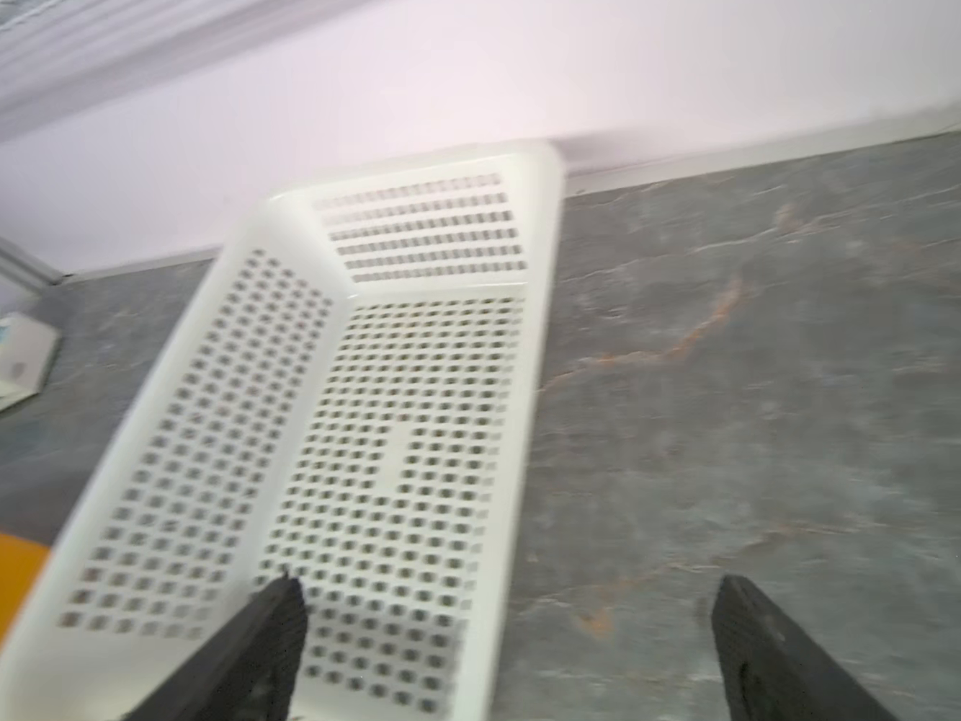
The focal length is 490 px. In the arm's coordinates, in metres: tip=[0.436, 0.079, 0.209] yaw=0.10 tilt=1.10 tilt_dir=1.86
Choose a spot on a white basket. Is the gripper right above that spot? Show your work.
White basket: at (320, 447)
Where the gripper would land: (634, 651)
Gap right in the image ≈ -0.222 m
Gap up in the image ≈ 0.131 m
Image right, in the arm's axes = (cos(yaw), sin(yaw)) = (cos(0.10), sin(0.10)) = (0.995, 0.100)
Image up, in the arm's axes = (-sin(yaw), cos(yaw)) = (-0.100, 0.995)
Move = gap right × image right + gap up × image up = -0.222 × (0.995, 0.100) + 0.131 × (-0.100, 0.995) = (-0.234, 0.108) m
Target = tip + move = (0.436, 0.079) + (-0.234, 0.108) = (0.202, 0.187) m
Length of the move = √((-0.234)² + 0.108²) = 0.258 m
Lined up (within 0.02 m)? 0.258 ≥ 0.02, so no
